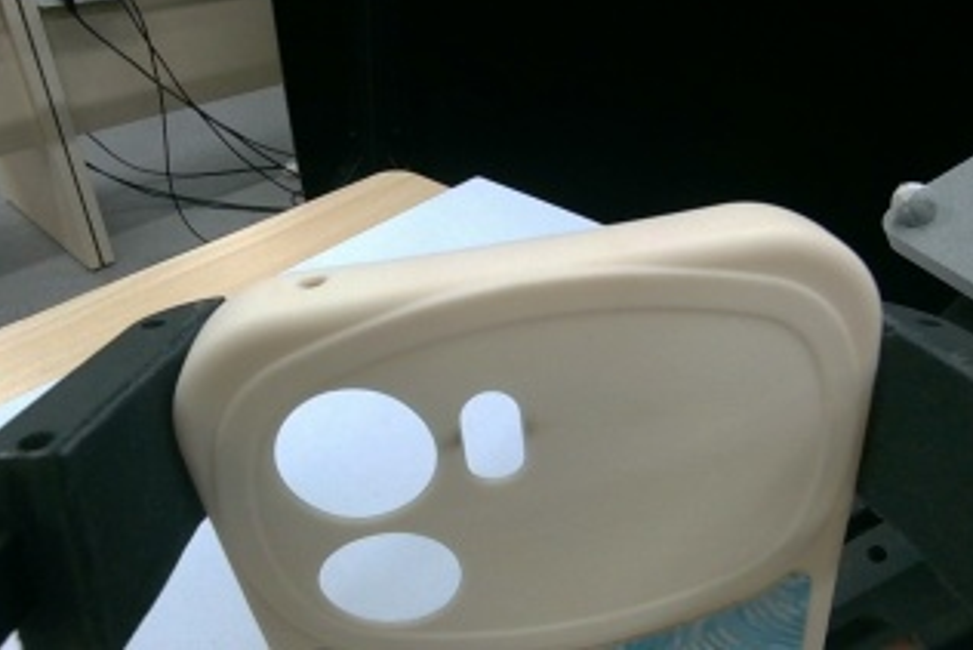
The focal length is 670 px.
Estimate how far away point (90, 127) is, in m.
1.480
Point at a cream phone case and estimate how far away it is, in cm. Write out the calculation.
Position in the image: (641, 497)
Opposite edges: (180, 431), (863, 424)
Apparent size = √((863 − 180)² + (431 − 424)²) = 683 px
Actual size ≈ 8.4 cm
Distance from the camera = focal length × actual size / apparent size = 670 × 8.4 / 683 = 8.2 cm
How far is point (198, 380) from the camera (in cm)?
7.6
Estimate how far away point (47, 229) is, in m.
1.729
